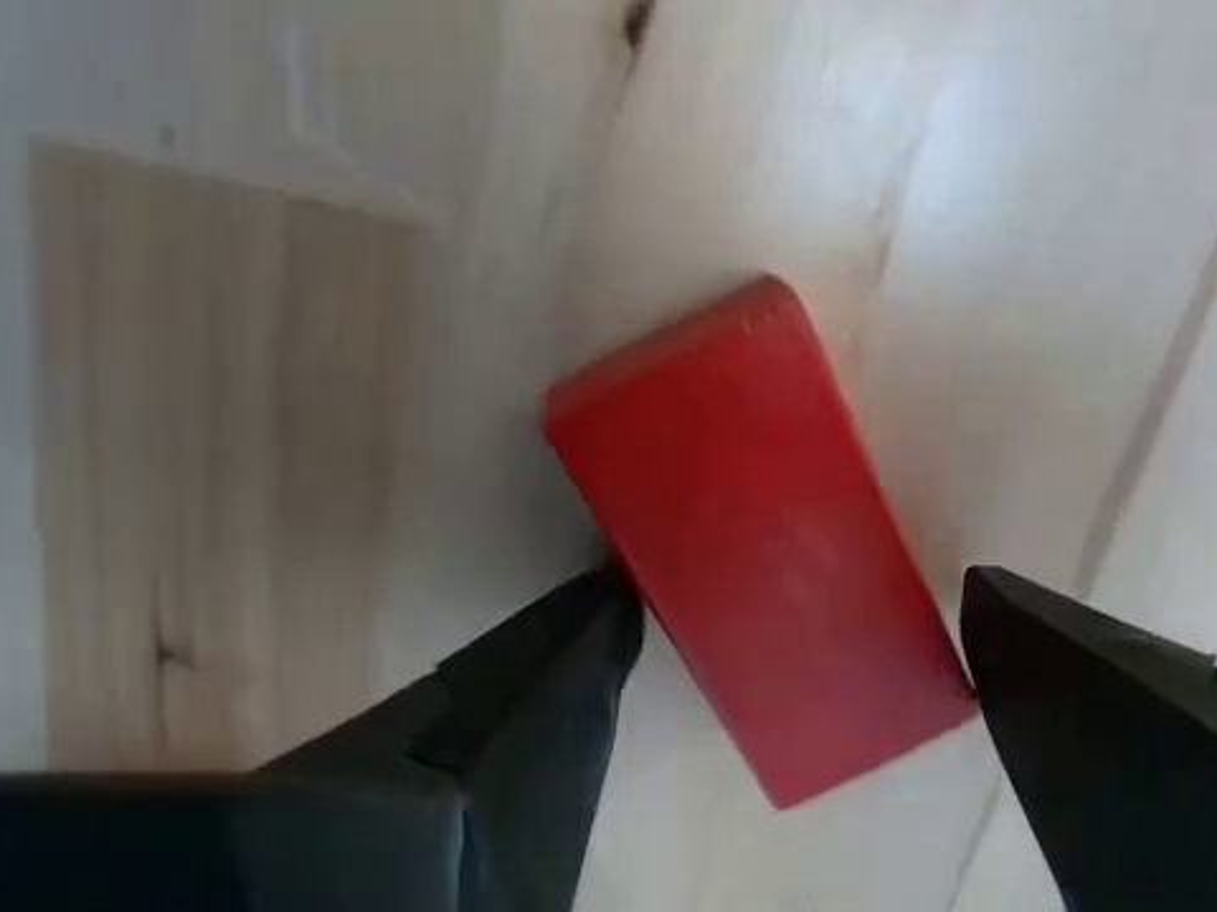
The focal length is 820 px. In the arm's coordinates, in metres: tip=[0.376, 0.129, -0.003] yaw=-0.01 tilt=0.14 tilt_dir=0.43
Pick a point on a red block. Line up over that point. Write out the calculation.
Red block: pixel (703, 434)
Where the gripper would land: (808, 600)
Error right in the image ≈ -0.015 m
Error up in the image ≈ 0.027 m
Image right, in the arm's axes = (cos(yaw), sin(yaw)) = (cos(-0.01), sin(-0.01)) = (1.000, -0.010)
Image up, in the arm's axes = (-sin(yaw), cos(yaw)) = (0.010, 1.000)
Move = error right · image right + error up · image up = -0.015 · (1.000, -0.010) + 0.027 · (0.010, 1.000) = (-0.015, 0.027) m
Goal = tip + move = (0.376, 0.129) + (-0.015, 0.027) = (0.361, 0.156) m
Distance to move = √((-0.015)² + 0.027²) = 0.031 m
Lined up already (within 0.02 m)? 0.031 ≥ 0.02, so no
